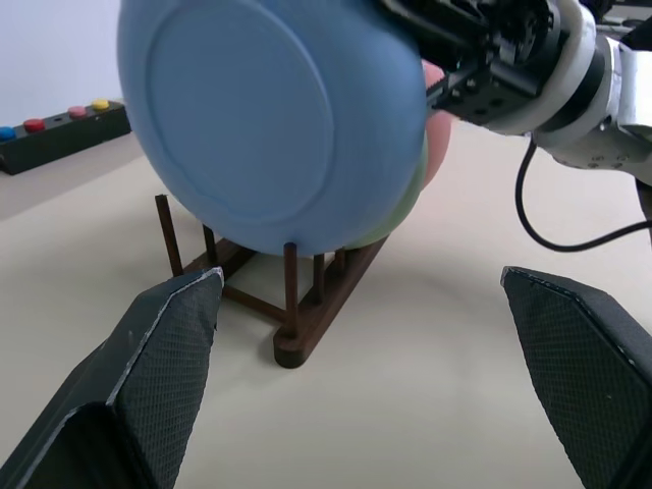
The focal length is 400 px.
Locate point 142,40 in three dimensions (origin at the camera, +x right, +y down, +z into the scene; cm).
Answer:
(-9.2, -10.7, 20.0)

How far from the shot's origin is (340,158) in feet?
0.649

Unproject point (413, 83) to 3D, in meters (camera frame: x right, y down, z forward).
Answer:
(0.042, -0.079, 0.188)

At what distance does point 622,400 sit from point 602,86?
7.90 inches

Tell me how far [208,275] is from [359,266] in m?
0.251

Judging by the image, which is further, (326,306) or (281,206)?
(326,306)

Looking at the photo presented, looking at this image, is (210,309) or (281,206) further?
(281,206)

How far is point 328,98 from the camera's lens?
182 mm

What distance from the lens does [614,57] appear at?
201 mm

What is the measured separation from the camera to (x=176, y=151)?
237mm

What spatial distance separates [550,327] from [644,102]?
7.80 inches

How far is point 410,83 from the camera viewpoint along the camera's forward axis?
18.7 centimetres

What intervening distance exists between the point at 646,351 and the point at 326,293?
0.253 m

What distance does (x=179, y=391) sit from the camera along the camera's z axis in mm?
74

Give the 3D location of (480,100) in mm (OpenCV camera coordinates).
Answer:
(76, -73, 194)

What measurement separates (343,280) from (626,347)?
0.857ft

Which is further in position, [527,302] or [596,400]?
[527,302]

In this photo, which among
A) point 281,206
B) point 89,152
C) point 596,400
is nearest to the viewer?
point 596,400

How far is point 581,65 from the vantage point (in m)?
0.180

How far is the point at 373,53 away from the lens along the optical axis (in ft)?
0.573

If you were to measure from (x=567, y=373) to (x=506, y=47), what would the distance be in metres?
0.161

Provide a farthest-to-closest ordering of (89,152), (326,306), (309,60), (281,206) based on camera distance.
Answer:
(89,152) > (326,306) > (281,206) > (309,60)

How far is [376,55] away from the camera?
0.175 meters
